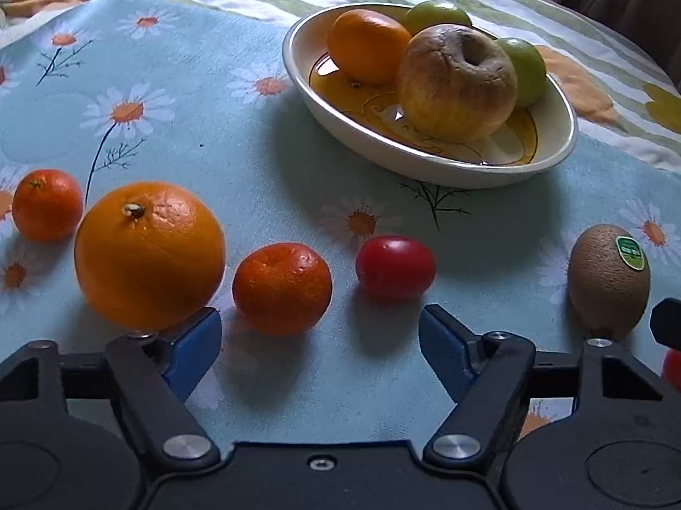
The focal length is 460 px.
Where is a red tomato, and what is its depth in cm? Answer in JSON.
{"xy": [395, 266], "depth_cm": 18.6}
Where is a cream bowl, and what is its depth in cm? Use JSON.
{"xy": [426, 168], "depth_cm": 21.9}
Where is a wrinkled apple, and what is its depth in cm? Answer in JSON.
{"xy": [458, 82], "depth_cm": 22.4}
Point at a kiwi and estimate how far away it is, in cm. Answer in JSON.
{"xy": [609, 280], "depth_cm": 18.5}
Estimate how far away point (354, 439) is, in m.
0.157
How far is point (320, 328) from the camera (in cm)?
18.6
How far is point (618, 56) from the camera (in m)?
0.916
